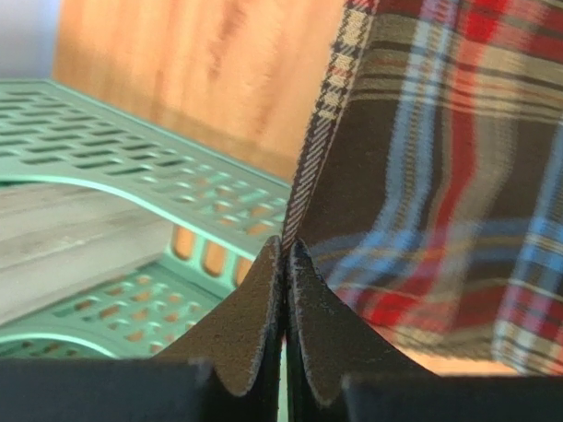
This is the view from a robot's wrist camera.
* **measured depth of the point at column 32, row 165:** 26.5 cm
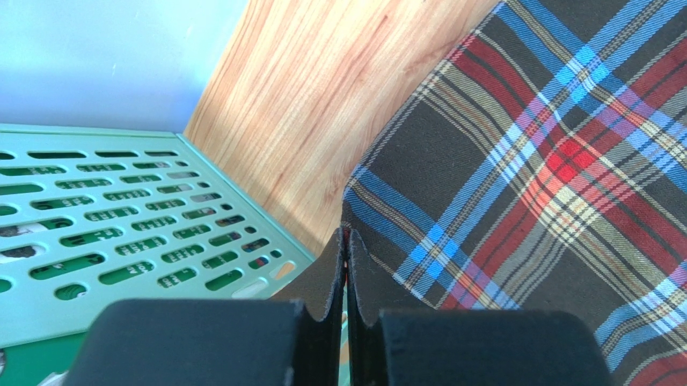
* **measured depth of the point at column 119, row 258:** 15.7 cm
